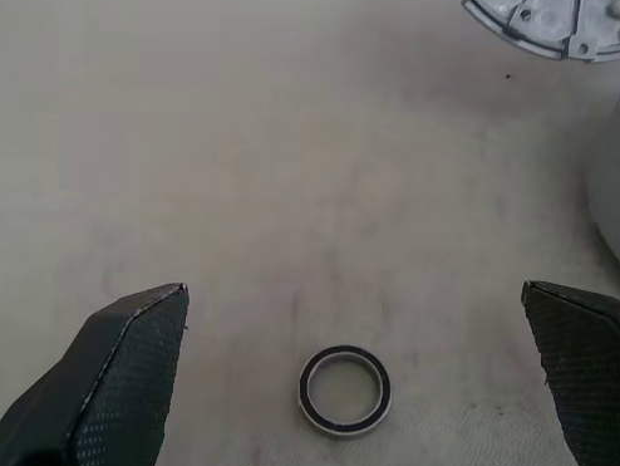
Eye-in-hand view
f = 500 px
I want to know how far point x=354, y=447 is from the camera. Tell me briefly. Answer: Roughly 95 millimeters.
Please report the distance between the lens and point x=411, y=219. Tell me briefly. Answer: Estimated at 128 millimeters.
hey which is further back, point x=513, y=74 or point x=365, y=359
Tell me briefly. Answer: Point x=513, y=74.
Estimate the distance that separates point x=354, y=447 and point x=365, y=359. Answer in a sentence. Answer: It's about 18 millimeters.
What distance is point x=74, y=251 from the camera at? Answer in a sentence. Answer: The depth is 127 millimeters.
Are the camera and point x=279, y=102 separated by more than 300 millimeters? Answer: Nope.
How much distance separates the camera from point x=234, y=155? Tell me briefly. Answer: About 145 millimeters.
